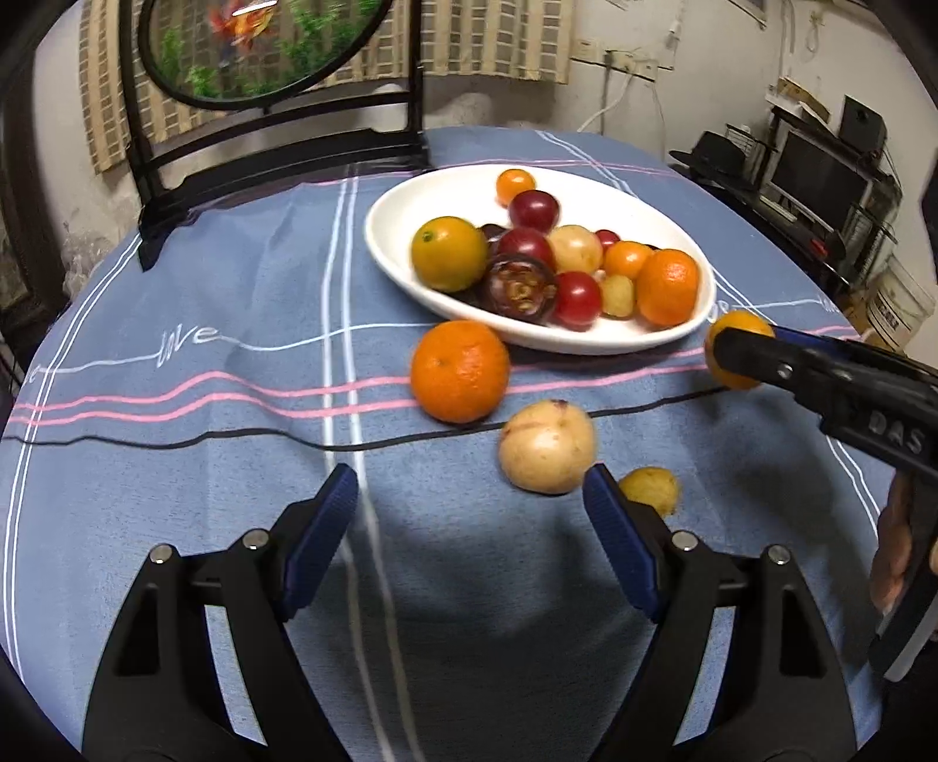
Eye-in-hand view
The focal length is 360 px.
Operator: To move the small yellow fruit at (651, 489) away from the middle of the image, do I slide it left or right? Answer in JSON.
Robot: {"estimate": "right"}
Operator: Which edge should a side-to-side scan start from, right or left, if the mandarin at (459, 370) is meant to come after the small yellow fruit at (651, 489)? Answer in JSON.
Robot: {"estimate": "right"}
